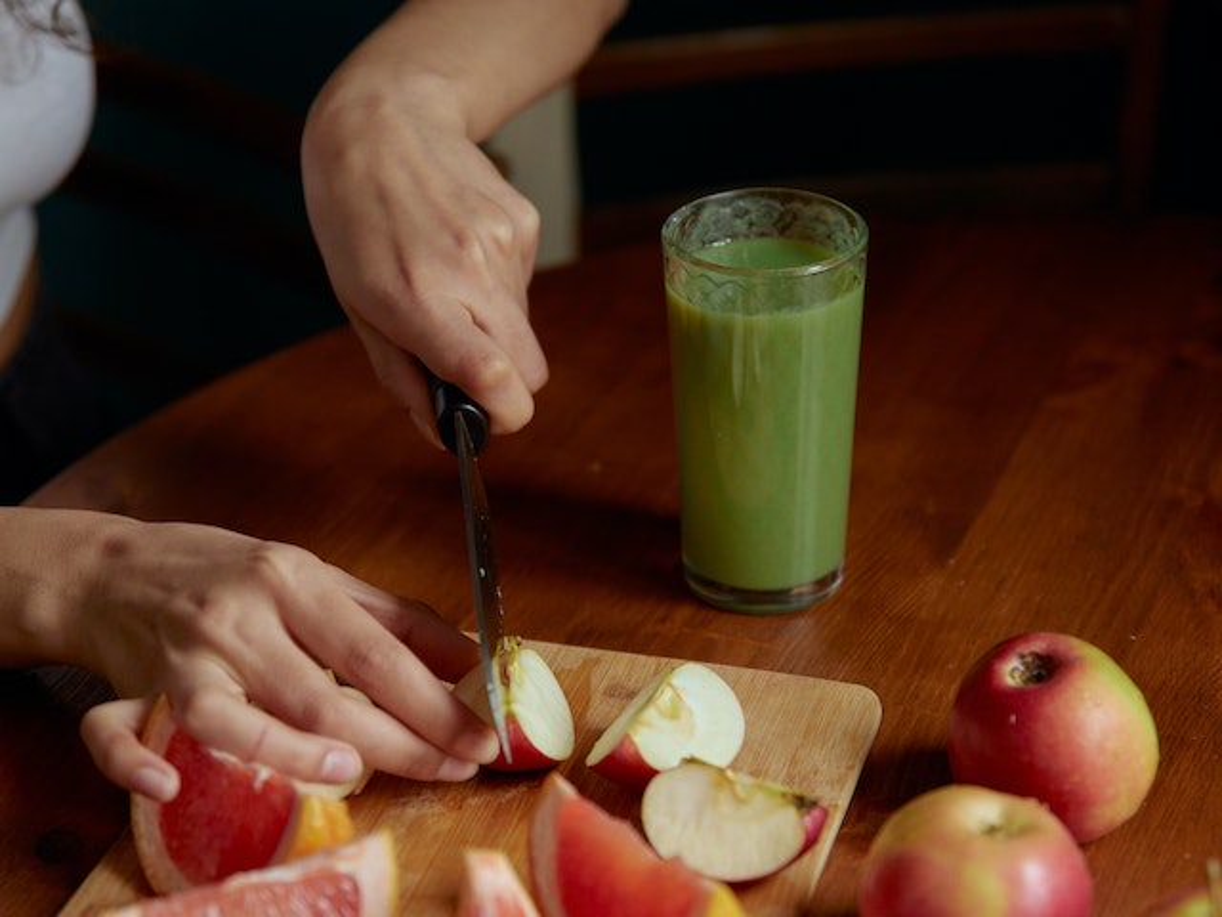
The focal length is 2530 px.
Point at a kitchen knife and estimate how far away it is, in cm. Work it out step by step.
Position in the image: (478, 533)
Edges: (451, 384), (508, 759)
Apparent size = sqrt((508 - 451)^2 + (759 - 384)^2) = 379 px
True size ≈ 12.8 cm
Distance from the camera = focal length * true size / apparent size = 2530 * 12.8 / 379 = 85.4 cm
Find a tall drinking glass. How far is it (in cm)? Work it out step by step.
Position in the image: (762, 390)
Edges: (762, 612), (766, 188)
Apparent size = sqrt((766 - 762)^2 + (612 - 188)^2) = 424 px
True size ≈ 14.8 cm
Distance from the camera = focal length * true size / apparent size = 2530 * 14.8 / 424 = 88.3 cm
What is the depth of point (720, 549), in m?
0.898
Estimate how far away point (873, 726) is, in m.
0.825
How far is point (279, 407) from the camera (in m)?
1.034
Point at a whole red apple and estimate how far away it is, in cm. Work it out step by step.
Position in the image: (1056, 730)
Edges: (967, 675), (1148, 789)
Apparent size = sqrt((1148 - 967)^2 + (789 - 675)^2) = 214 px
True size ≈ 6.6 cm
Distance from the camera = focal length * true size / apparent size = 2530 * 6.6 / 214 = 78.0 cm
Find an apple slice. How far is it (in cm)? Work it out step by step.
Position in the image: (728, 822)
Edges: (642, 807), (818, 837)
Apparent size = sqrt((818 - 642)^2 + (837 - 807)^2) = 179 px
True size ≈ 5.4 cm
Distance from the camera = focal length * true size / apparent size = 2530 * 5.4 / 179 = 76.3 cm
